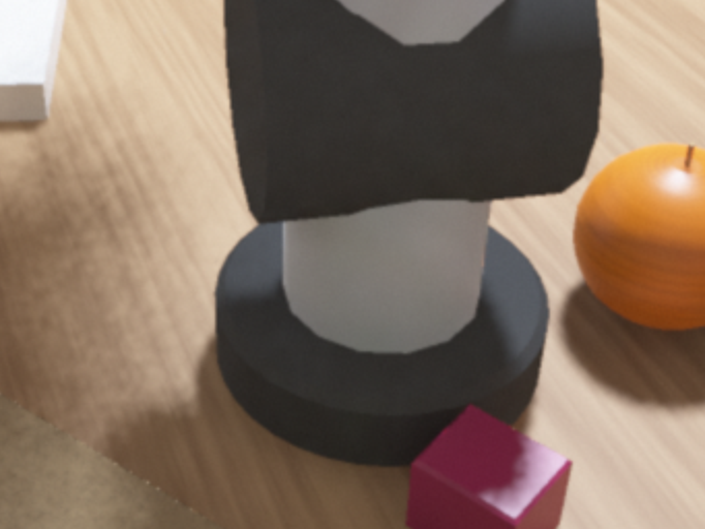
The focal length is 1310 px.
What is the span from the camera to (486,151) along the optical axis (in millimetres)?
423

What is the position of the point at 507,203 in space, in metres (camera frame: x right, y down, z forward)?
(0.072, -0.029, 0.621)

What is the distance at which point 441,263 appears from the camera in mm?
468

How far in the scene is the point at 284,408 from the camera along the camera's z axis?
483mm

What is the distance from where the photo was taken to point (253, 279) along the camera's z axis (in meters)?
0.517

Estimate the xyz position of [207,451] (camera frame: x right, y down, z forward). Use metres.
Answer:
(-0.054, 0.070, 0.493)

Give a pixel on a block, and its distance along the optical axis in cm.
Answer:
[486, 494], 43.9 cm

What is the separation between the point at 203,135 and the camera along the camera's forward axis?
2.148 feet

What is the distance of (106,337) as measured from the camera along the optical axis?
1.765ft

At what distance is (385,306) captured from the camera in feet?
1.557

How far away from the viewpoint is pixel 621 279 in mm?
525
